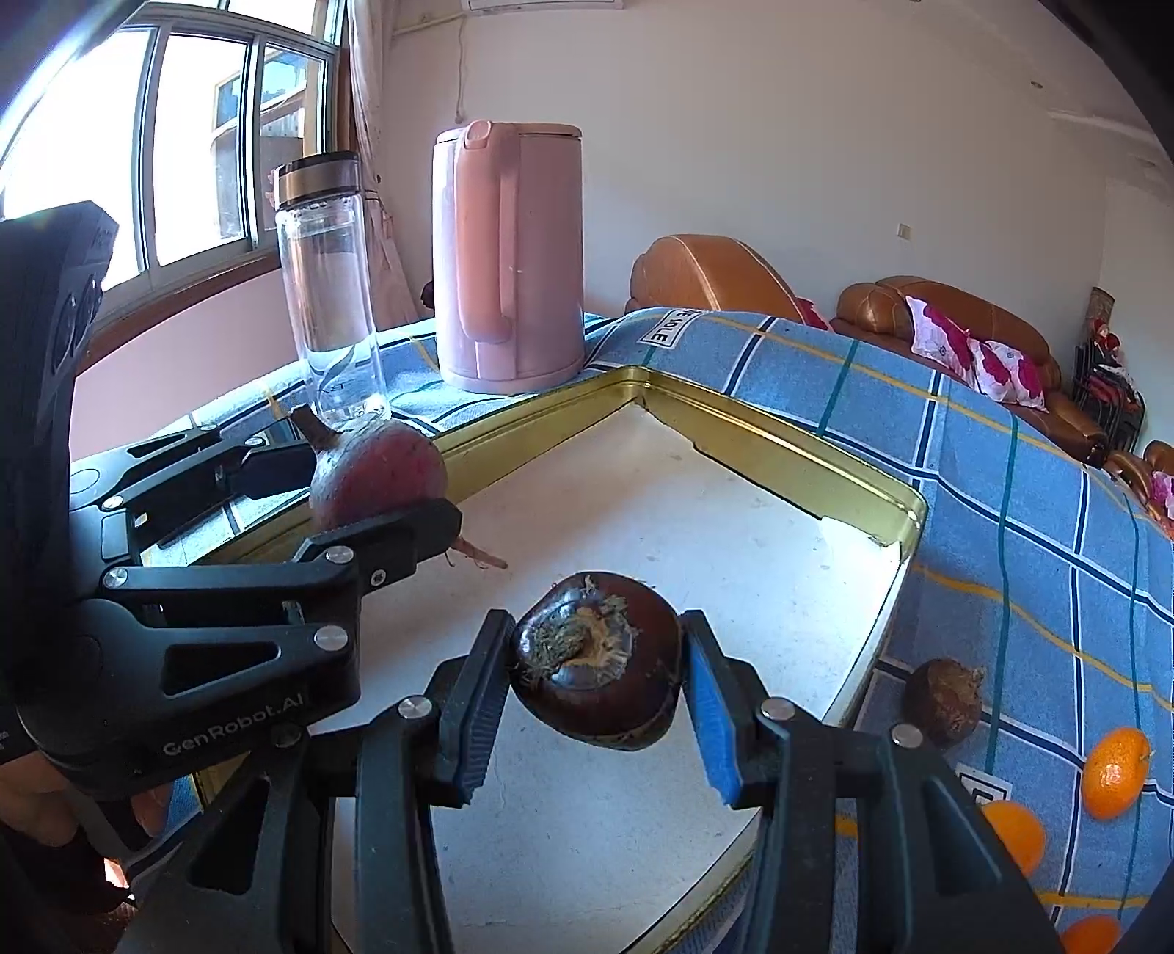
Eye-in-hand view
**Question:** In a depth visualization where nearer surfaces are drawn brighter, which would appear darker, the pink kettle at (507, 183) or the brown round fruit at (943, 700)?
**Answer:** the pink kettle

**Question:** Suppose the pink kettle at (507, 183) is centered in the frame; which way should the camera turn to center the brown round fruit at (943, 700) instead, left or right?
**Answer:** right

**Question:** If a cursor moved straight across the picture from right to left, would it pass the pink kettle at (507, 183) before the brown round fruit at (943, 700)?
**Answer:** no

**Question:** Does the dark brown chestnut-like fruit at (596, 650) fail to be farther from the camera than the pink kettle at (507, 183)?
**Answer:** yes

